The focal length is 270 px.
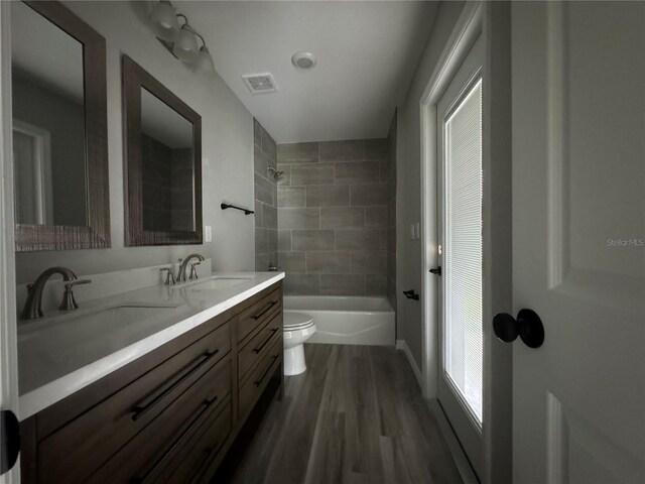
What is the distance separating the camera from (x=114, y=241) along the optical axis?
1185mm

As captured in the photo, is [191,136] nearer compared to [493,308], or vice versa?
[493,308]

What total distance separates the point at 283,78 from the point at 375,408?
2437 mm

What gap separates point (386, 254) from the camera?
3473 millimetres

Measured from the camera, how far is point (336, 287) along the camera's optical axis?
11.6 feet

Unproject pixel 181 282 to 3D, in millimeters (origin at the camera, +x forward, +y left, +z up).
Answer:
(1467, 765, -222)

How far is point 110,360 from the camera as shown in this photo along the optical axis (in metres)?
0.54

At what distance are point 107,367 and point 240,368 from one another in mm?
686

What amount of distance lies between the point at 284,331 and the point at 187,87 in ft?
5.76

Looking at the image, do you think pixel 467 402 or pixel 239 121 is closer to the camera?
pixel 467 402

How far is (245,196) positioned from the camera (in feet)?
8.35

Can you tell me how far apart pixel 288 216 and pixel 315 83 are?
5.77 ft

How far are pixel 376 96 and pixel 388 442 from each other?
2.54 m

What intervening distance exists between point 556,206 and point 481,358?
0.90 meters

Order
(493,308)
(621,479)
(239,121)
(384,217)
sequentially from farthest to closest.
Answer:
(384,217)
(239,121)
(493,308)
(621,479)

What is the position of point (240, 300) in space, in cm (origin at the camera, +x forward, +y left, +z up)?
(113, 35, -25)

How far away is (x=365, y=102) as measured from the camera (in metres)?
2.50

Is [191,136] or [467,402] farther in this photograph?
[191,136]

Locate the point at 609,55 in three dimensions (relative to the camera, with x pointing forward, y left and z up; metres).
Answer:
(0.39, -0.42, 0.27)

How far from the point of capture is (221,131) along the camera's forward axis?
211cm

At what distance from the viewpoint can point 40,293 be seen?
0.82 meters

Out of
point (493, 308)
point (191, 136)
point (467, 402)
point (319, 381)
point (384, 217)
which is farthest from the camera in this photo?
point (384, 217)

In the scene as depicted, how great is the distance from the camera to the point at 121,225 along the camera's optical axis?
1.22m
